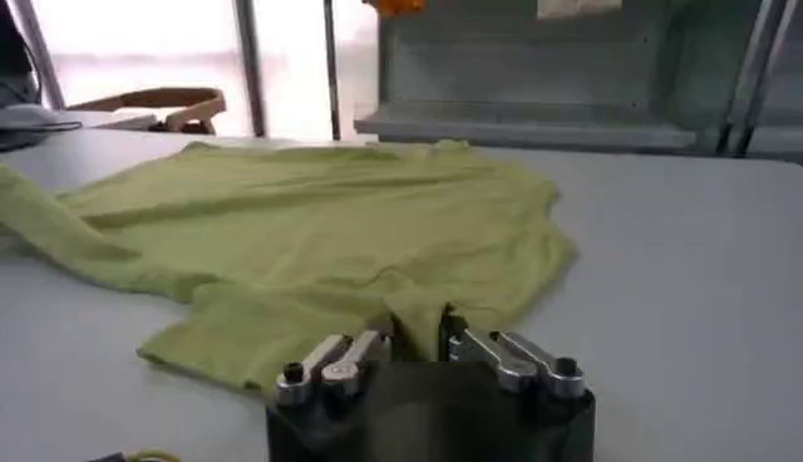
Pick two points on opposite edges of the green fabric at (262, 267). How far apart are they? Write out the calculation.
Real size ≈ 35.8 cm
Edge pixels: (63, 267), (563, 267)
Size in the image = 563 - 63 = 500 px
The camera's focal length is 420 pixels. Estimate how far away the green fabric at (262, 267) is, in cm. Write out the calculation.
Depth = focal length · real size / size in the image = 420 · 35.8 / 500 = 30.1 cm
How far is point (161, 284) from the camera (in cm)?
26.8
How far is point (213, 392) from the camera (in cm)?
19.0
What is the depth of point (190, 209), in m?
0.384
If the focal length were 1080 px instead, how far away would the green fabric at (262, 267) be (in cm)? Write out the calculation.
Depth = focal length · real size / size in the image = 1080 · 35.8 / 500 = 77.3 cm
